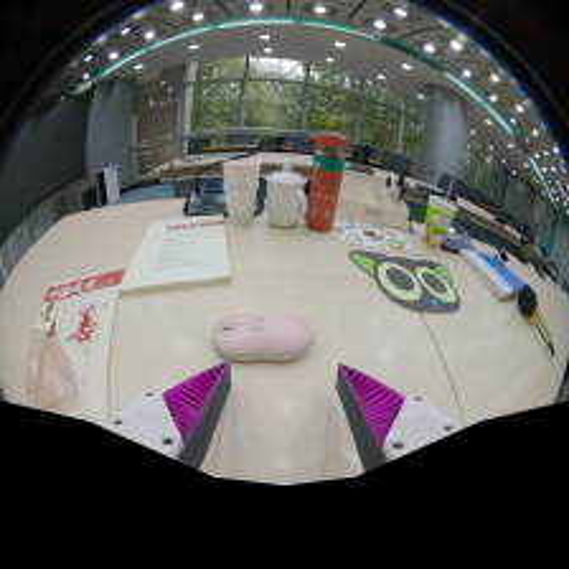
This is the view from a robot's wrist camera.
**Measure the mouse located at (262,334) for me, longest side. [cm] Leave out the unit.**
10.4

**Camera distance of the mouse located at (262,334)? [cm] Leave out the unit.**
21.3

